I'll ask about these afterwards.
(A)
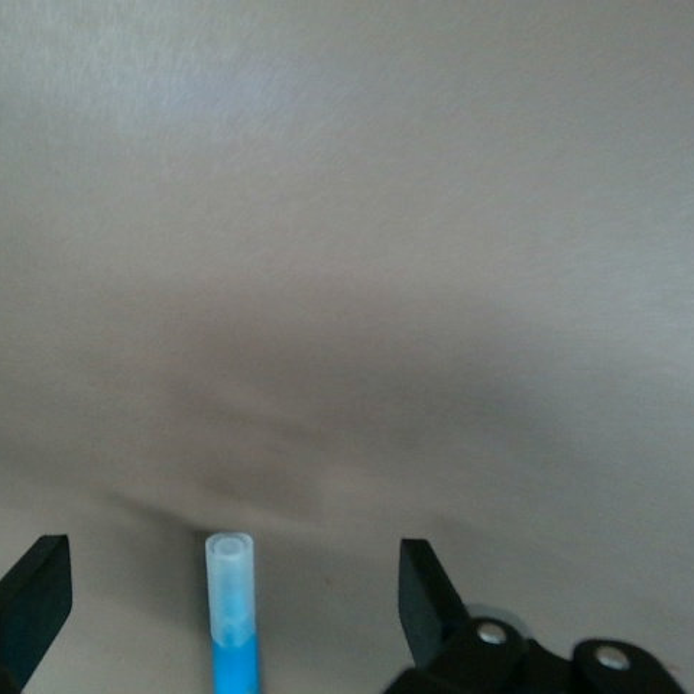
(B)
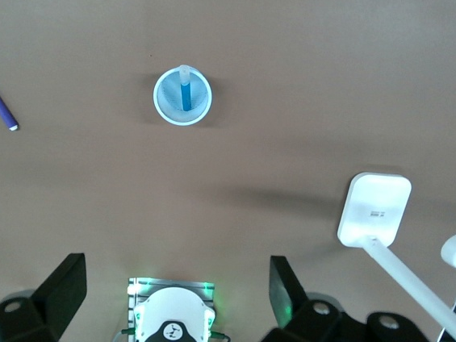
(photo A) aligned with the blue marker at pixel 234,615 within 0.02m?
no
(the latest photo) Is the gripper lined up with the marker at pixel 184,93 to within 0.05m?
no
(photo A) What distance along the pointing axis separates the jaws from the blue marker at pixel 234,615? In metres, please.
The forward distance from the fingertips along the tool axis to the blue marker at pixel 234,615 is 0.018m.
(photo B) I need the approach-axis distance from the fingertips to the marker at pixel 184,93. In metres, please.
Measured along the approach axis, the fingertips are short of the marker at pixel 184,93 by 0.384m.
